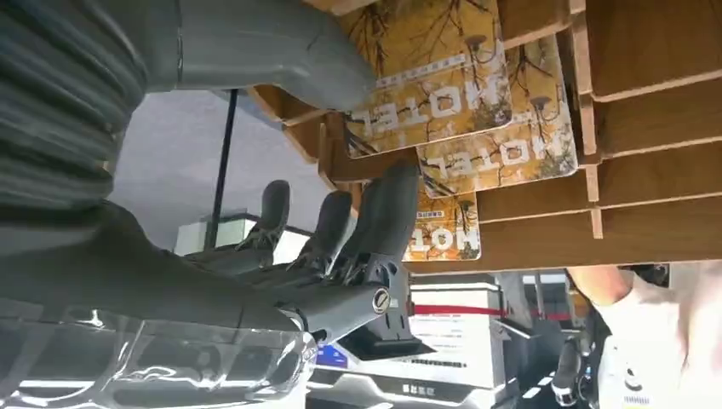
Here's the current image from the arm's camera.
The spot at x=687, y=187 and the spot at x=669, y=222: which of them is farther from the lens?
The spot at x=669, y=222.
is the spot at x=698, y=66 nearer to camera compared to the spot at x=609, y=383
Yes.
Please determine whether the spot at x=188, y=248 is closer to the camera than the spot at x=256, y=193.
No.
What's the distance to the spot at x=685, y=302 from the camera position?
63.9 centimeters.
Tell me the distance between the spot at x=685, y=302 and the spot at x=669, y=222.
68.1 centimeters.
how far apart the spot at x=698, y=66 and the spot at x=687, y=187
5.0 centimeters.
